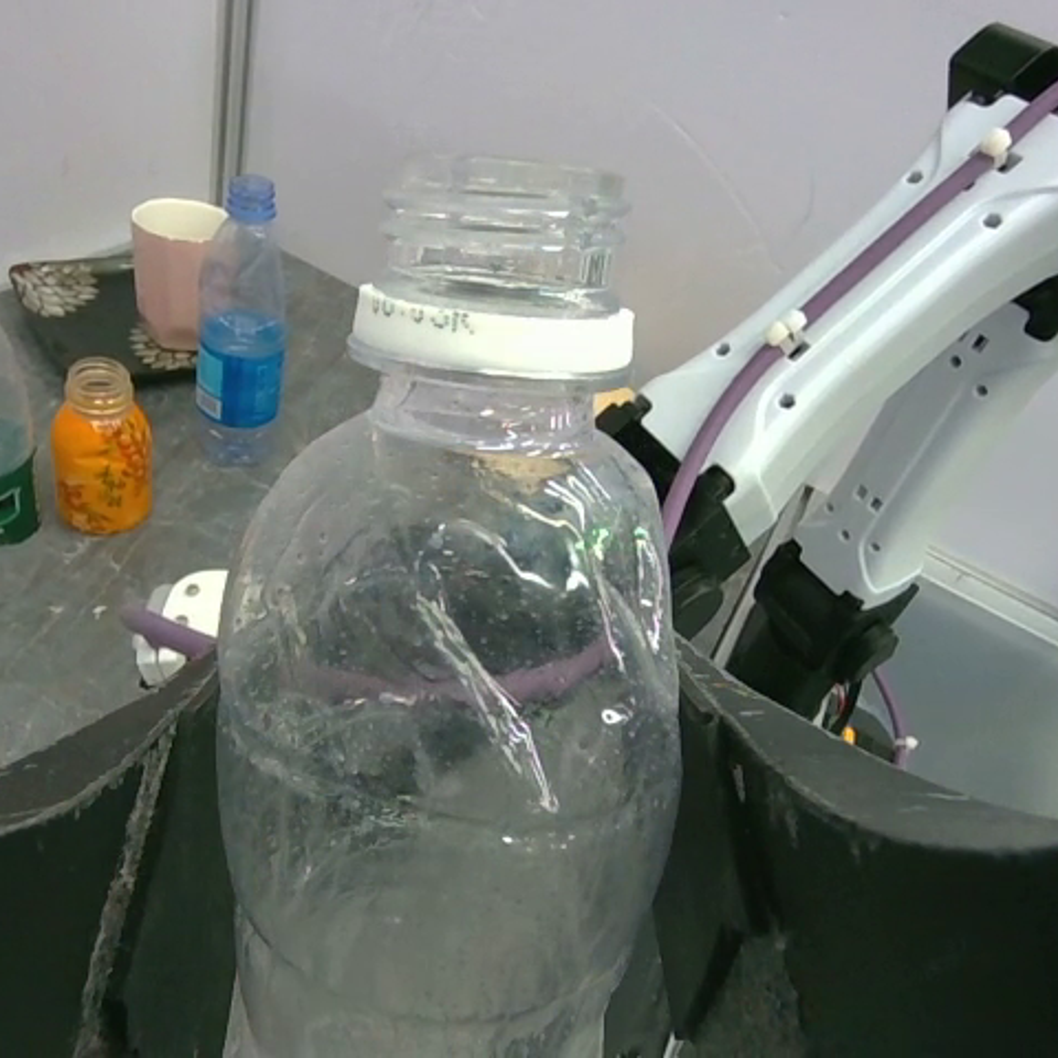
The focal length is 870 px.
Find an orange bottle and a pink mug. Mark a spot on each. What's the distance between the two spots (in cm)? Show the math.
Orange bottle: at (102, 439), depth: about 55.2 cm
Pink mug: at (175, 230), depth: about 73.3 cm
Offset in the image plane: about 19.9 cm
Depth offset = 73.3 - 55.2 = 18.1 cm
Straight-line distance = sqrt(offset in the image plane^2 + depth offset^2) = sqrt(19.9^2 + 18.1^2) = 26.9 cm
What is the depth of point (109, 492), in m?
0.575
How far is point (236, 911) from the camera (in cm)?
11.2
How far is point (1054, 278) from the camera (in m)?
0.351
